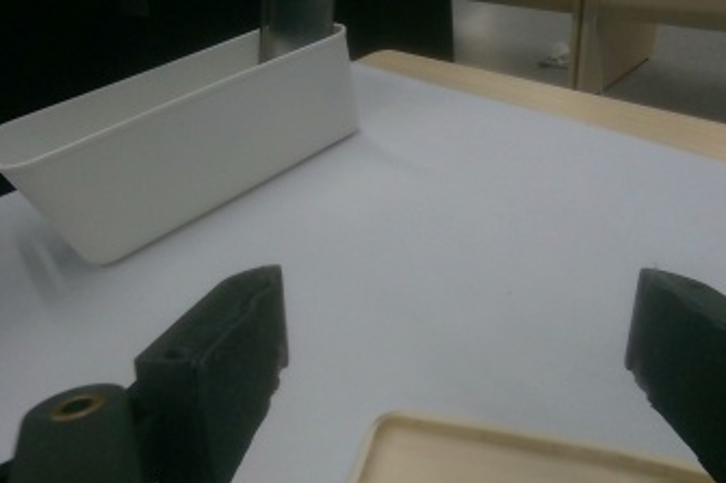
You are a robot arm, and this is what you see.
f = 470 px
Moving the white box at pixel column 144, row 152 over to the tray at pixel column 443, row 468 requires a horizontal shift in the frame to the right.
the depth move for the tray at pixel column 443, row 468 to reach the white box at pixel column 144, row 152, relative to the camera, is farther
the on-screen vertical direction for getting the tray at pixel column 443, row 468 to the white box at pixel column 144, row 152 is up
